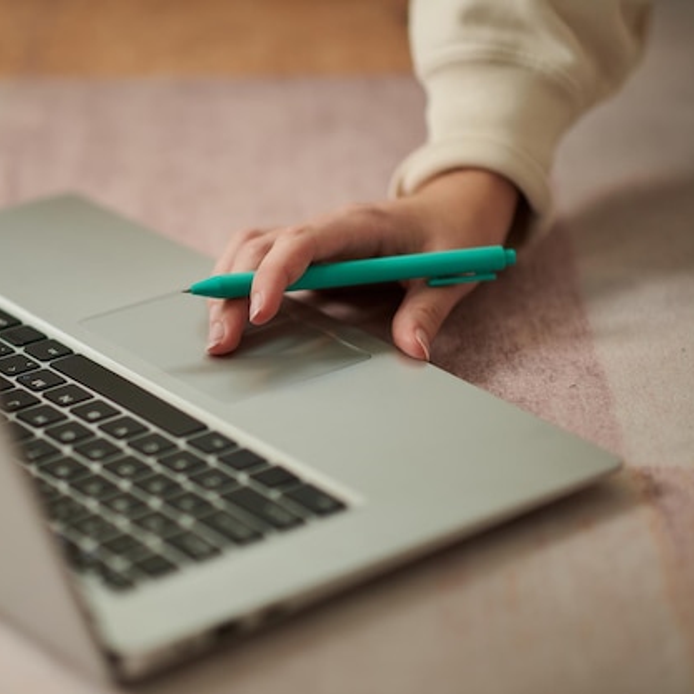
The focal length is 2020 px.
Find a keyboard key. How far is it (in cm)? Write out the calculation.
Position in the image: (128, 395)
Edges: (57, 360), (197, 431)
Size in the image = √((197 − 57)² + (431 − 360)²) = 157 px
Actual size ≈ 6.4 cm
Distance = focal length × actual size / size in the image = 2020 × 6.4 / 157 = 82.3 cm
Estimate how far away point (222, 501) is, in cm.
73.7
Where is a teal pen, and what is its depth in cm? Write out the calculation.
Position in the image: (378, 273)
Edges: (185, 290), (515, 260)
Size in the image = √((515 − 185)² + (290 − 260)²) = 331 px
Actual size ≈ 14.9 cm
Distance = focal length × actual size / size in the image = 2020 × 14.9 / 331 = 90.9 cm
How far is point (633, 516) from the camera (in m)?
0.79
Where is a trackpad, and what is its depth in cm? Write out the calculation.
Position in the image: (237, 371)
Edges: (84, 325), (366, 358)
Size in the image = √((366 − 84)² + (358 − 325)²) = 284 px
Actual size ≈ 12.2 cm
Distance = focal length × actual size / size in the image = 2020 × 12.2 / 284 = 86.8 cm
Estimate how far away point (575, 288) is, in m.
1.00
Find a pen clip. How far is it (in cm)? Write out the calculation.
Position in the image: (460, 278)
Edges: (428, 282), (495, 275)
Size in the image = √((495 − 428)² + (282 − 275)²) = 67 px
Actual size ≈ 3.1 cm
Distance = focal length × actual size / size in the image = 2020 × 3.1 / 67 = 93.5 cm
